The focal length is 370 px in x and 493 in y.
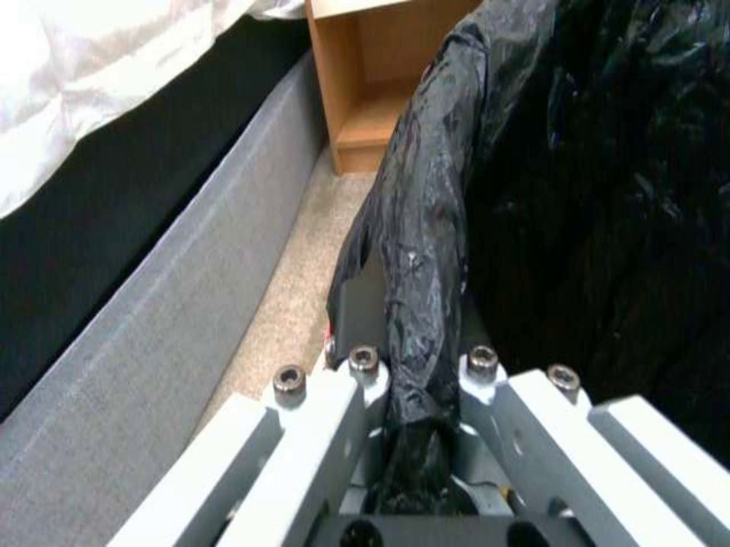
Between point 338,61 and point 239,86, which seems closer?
point 239,86

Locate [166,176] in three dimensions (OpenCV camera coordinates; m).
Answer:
(-0.287, -0.104, 0.538)

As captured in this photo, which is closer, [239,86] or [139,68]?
[139,68]

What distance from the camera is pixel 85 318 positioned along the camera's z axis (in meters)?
0.436

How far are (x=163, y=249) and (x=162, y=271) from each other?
0.036 m

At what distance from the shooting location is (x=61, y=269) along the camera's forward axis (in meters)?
0.404

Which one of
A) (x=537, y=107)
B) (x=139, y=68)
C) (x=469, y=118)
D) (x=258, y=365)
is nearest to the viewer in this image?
(x=469, y=118)

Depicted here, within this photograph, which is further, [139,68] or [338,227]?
[338,227]

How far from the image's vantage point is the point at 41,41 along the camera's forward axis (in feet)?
1.068

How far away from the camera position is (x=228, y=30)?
665mm

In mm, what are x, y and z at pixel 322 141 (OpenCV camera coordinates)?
(-119, -274, 1041)

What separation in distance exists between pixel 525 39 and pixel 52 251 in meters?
0.470

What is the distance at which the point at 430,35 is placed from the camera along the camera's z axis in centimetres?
104.7

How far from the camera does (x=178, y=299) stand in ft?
1.681

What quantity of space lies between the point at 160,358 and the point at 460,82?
483 millimetres

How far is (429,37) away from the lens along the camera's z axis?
41.34 inches

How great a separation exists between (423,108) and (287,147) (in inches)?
29.34

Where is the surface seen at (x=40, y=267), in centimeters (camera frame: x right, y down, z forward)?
(-33.8, -0.4, 38.4)

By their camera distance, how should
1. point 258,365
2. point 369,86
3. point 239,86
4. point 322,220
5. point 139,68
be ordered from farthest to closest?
point 369,86
point 322,220
point 239,86
point 258,365
point 139,68

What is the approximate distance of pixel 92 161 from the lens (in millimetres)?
421

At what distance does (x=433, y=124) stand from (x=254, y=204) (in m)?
0.610

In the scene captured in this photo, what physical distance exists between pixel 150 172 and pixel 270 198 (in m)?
0.257

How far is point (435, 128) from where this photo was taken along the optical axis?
0.120 m
